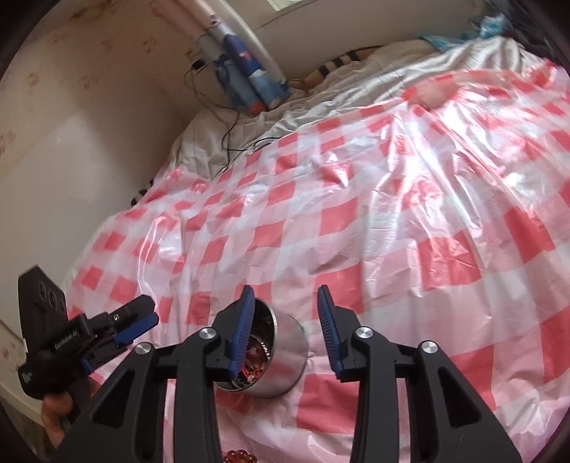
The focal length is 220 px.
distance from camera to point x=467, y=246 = 0.14 m
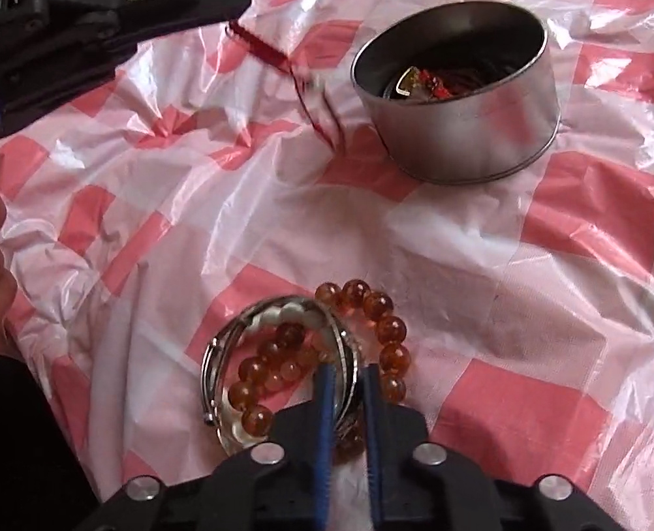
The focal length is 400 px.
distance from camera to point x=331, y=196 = 0.19 m
